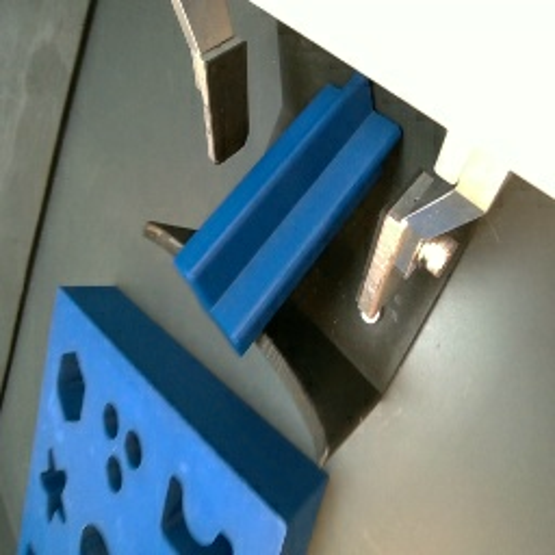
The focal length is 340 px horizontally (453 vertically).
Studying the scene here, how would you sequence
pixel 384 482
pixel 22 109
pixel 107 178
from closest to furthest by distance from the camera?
pixel 384 482 < pixel 107 178 < pixel 22 109

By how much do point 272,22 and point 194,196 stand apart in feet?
0.344

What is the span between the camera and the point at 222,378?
0.240 m

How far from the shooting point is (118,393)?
22.4 cm

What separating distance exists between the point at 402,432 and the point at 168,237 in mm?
142

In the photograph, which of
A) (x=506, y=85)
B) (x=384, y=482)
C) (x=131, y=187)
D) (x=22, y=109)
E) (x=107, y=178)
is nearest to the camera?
(x=506, y=85)

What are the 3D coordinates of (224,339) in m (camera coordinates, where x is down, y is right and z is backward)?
(0.031, -0.033, -0.240)

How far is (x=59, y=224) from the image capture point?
1.204 feet

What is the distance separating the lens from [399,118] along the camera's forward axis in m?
0.148

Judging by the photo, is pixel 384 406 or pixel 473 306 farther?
pixel 384 406

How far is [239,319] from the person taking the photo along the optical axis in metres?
0.127

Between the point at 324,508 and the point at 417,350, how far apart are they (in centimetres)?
9.0

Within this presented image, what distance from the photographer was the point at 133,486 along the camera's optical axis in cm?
21.5

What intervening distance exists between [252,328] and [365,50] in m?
0.078

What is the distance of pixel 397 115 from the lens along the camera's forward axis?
14.8 cm

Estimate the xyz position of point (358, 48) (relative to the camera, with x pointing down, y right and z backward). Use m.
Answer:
(-0.040, 0.020, -0.077)

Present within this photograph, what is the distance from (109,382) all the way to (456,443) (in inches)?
8.29

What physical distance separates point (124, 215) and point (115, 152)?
0.047 metres

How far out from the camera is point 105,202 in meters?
0.321

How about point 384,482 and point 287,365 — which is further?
point 384,482

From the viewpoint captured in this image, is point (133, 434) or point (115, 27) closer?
point (133, 434)

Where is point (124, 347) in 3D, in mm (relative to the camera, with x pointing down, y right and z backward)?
(35, -100, -231)

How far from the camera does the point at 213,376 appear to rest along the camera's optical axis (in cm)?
24.3
